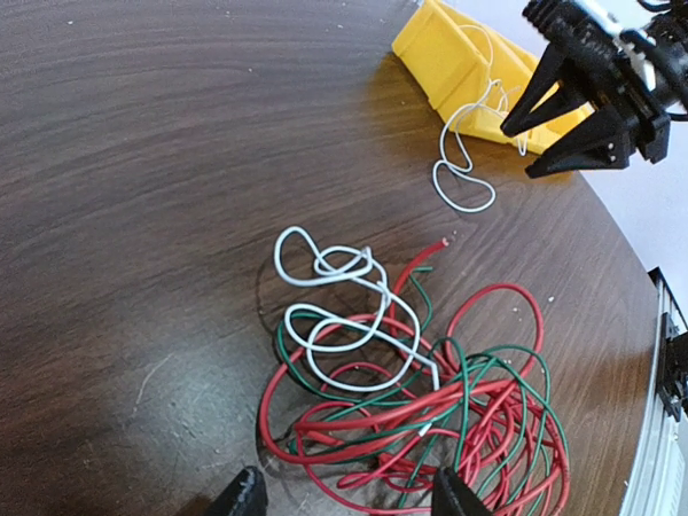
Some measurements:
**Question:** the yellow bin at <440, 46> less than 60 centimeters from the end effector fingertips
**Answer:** yep

